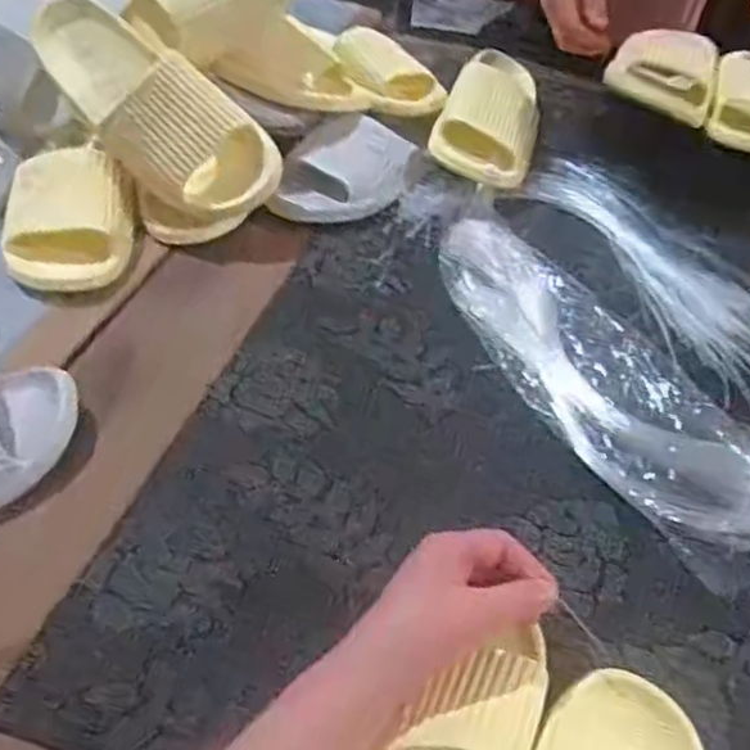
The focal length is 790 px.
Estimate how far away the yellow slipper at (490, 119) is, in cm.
87.0
